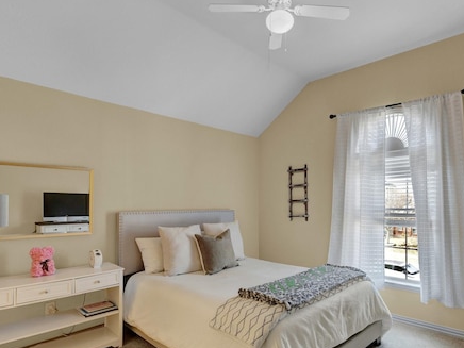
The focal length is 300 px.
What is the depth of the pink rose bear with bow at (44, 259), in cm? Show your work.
Edges: (42, 246), (42, 276)
Actual size ≈ 24.7 cm
Size in the image = 276 − 246 = 30 px
Depth = focal length × actual size / size in the image = 300 × 24.7 / 30 = 247.0 cm
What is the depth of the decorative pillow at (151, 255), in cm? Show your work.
Edges: (149, 237), (149, 273)
Actual size ≈ 37.4 cm
Size in the image = 273 − 237 = 36 px
Depth = focal length × actual size / size in the image = 300 × 37.4 / 36 = 311.7 cm
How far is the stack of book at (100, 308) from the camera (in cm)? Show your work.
Edges: (80, 312), (115, 304)
Actual size ≈ 33.5 cm
Size in the image = √((115 − 80)² + (312 − 304)²) = 36 px
Depth = focal length × actual size / size in the image = 300 × 33.5 / 36 = 279.2 cm
